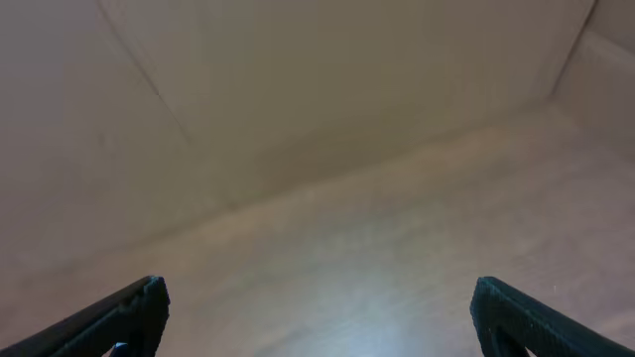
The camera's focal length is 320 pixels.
(1) If I drew a straight line from the surface at column 187, row 78 to the surface at column 574, row 27, how long would it be, in inches? Leave out the unit.
Solution: 23.8
(2) Depth estimate for the surface at column 121, row 193, please. (Unit: inches) Leave out the unit.
Solution: 20.2
(3) So how far away from us is the surface at column 461, row 124 in this picture, in inches? Leave out the unit.
Solution: 24.1
(4) Estimate how far from the lens the surface at column 187, row 78 is. (Unit: inches) Leave out the unit.
Solution: 16.1
(5) What's the camera's distance to the surface at column 506, row 126, in inches? Leave out the unit.
Solution: 23.8
(6) At what distance from the camera does the surface at column 574, row 27 appear, in inches? Leave out the unit.
Solution: 20.3
(7) Tell me the distance between the surface at column 461, row 124 and the surface at column 199, row 212. (Unit: inches) Leave out the unit.
Solution: 20.5
(8) Out of the surface at column 537, row 256 and the surface at column 199, row 212, which is closer in?
Solution: surface at column 537, row 256
